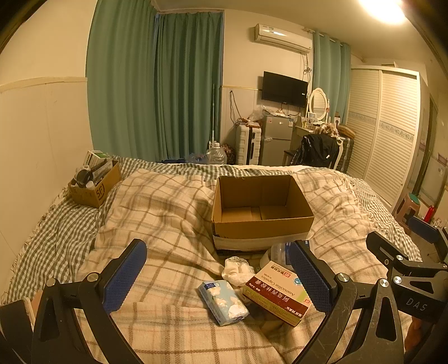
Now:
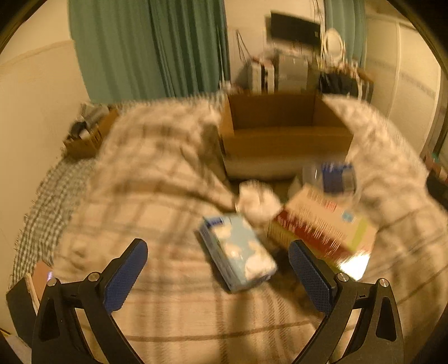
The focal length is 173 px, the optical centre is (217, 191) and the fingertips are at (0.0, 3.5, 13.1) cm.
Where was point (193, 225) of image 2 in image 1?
[195, 286]
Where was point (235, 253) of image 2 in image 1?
[222, 304]
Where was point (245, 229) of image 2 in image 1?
[228, 289]
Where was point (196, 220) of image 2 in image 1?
[196, 282]
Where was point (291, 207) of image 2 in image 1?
[259, 276]
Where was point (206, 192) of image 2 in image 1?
[201, 262]
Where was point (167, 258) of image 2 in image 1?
[179, 305]
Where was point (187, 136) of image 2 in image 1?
[185, 211]
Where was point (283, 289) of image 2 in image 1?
[253, 326]
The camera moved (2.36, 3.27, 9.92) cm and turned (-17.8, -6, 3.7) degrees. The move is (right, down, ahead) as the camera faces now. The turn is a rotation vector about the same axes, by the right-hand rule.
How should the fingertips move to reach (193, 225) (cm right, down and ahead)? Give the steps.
In image 1: (195, 286)
Lens distortion: too large to triangulate
Depth by eye ≈ 17.9 cm
Right of the camera = (x - centre x) · depth / focal length = (193 - 217) · 17.9 / 173 = -2.5 cm
Down from the camera = (y - centre y) · depth / focal length = (225 - 191) · 17.9 / 173 = 3.5 cm
From the fingertips = (right, down, depth) - fingertips = (-2.5, 3.5, 17.9) - (0.0, 3.5, 13.1) = (-2.5, 0.0, 4.8) cm
Is that point where the fingertips would close? no
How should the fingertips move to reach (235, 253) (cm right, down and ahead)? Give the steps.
In image 1: (222, 304)
Lens distortion: too large to triangulate
Depth by eye ≈ 13.6 cm
Right of the camera ≈ 1.5 cm
Down from the camera ≈ 5.2 cm
From the fingertips = (right, down, depth) - fingertips = (1.5, 5.2, 13.6) - (0.0, 3.5, 13.1) = (1.5, 1.7, 0.5) cm
Is that point where the fingertips would close? maybe
